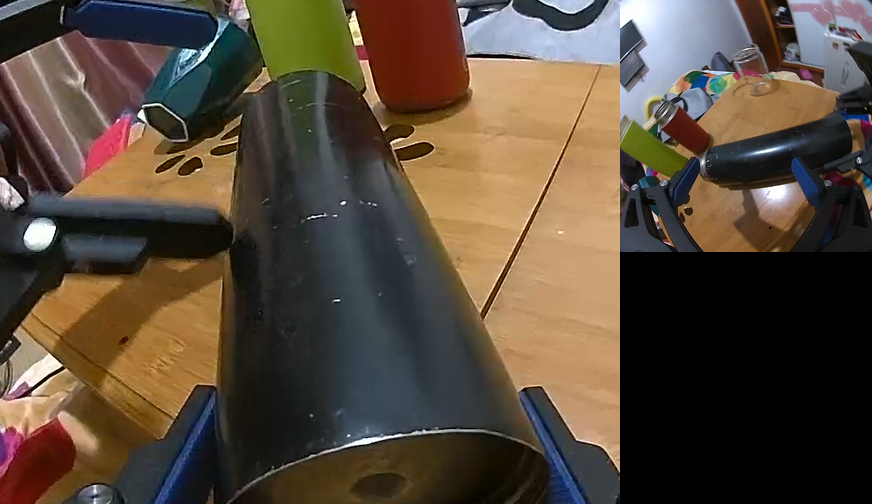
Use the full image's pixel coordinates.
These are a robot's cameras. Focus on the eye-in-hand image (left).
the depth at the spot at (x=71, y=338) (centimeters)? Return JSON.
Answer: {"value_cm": 22.4}
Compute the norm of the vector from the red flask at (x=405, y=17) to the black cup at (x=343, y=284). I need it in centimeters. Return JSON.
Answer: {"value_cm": 21.9}
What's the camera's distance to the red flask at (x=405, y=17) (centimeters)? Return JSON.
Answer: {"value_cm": 25.9}
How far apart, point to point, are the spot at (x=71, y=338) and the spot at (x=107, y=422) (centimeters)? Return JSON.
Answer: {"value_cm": 7.9}
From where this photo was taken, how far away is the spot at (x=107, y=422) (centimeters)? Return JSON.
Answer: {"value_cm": 27.6}
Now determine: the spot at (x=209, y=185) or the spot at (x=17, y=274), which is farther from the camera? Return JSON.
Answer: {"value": "spot at (x=209, y=185)"}
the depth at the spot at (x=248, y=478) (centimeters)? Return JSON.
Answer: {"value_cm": 7.3}
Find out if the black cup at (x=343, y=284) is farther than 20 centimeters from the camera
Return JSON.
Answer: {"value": false}
